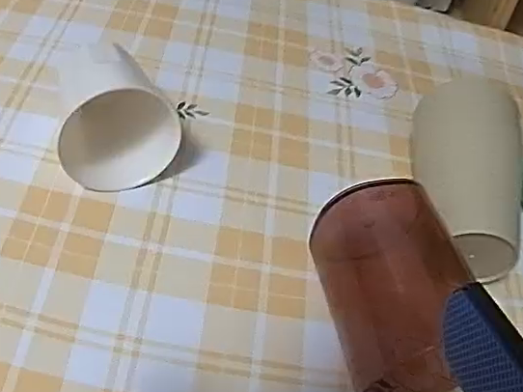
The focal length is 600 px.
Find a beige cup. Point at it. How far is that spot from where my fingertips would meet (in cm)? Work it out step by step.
Where the fingertips would meet: at (196, 274), depth ≈ 13.1 cm
Beige cup: at (118, 137), depth ≈ 31.5 cm
Forward = object depth - fingertip depth = 31.5 - 13.1 = 18.4 cm
Right of the fingertips ≈ -4.2 cm
Down from the fingertips ≈ -2.5 cm
Straight-line distance = √(forward² + right² + down²) = √(18.4² + (-4.2)² + (-2.5)²) = 19.0 cm
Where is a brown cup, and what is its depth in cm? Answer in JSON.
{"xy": [386, 260], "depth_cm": 23.9}
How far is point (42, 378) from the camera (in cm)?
23.6
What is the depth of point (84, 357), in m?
0.247
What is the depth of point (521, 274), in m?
0.312
